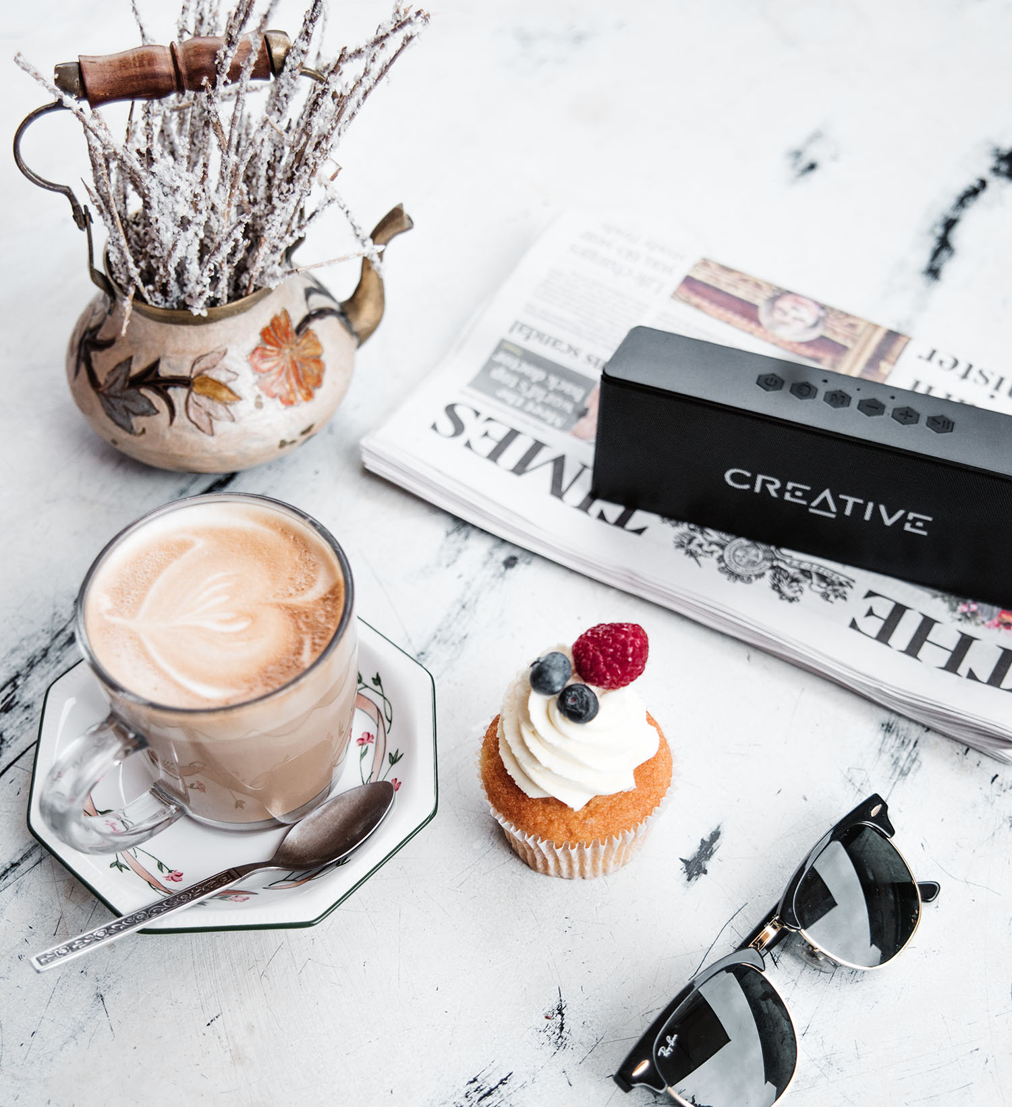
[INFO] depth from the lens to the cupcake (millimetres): 507
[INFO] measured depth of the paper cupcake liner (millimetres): 528
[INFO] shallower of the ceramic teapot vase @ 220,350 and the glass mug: glass mug
